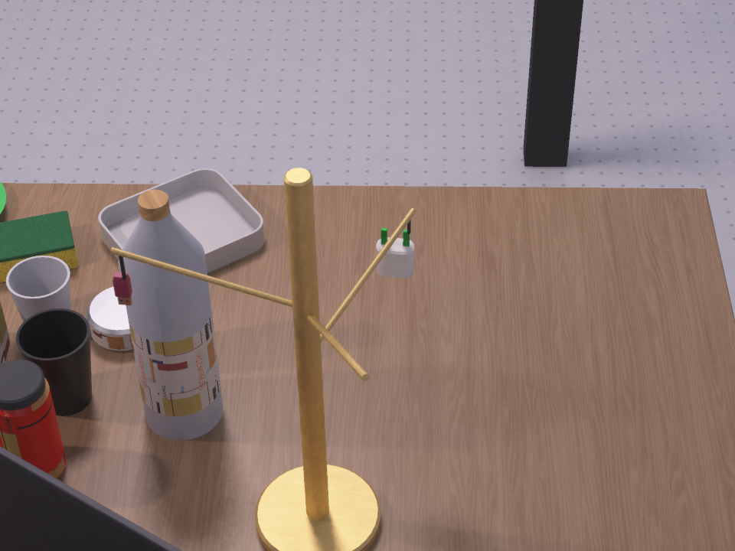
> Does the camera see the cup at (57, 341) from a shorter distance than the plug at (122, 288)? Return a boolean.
false
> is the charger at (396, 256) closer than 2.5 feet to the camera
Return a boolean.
false
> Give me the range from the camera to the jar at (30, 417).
4.9 feet
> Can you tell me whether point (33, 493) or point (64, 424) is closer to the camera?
point (33, 493)
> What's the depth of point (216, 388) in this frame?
5.3 feet
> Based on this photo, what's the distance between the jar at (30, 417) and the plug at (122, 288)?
0.8 feet
